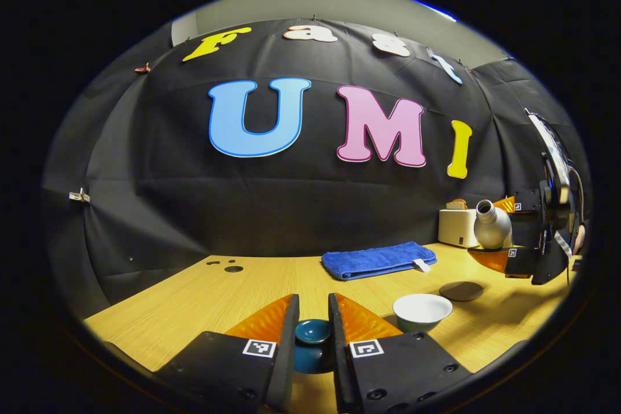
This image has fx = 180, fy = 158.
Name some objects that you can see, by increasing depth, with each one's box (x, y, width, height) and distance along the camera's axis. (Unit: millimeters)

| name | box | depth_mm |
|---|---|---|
| white bowl | [393, 293, 60, 31] | 180 |
| blue towel | [322, 241, 115, 40] | 447 |
| blue letter U | [209, 78, 102, 80] | 454 |
| pink letter M | [337, 86, 89, 81] | 500 |
| bread slice | [446, 198, 21, 12] | 588 |
| yellow letter | [447, 120, 25, 59] | 611 |

